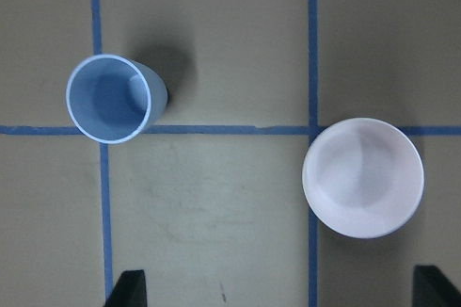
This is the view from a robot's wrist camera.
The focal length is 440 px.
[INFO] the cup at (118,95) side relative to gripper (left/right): left
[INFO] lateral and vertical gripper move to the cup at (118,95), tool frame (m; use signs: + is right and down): (-0.152, -0.048)
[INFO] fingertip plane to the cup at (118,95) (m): 0.328
